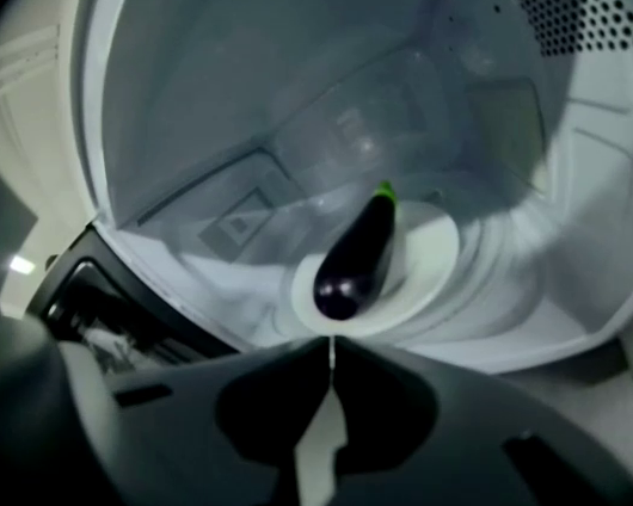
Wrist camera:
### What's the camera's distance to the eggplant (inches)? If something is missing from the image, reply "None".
3.8

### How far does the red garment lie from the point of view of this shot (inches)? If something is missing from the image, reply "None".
None

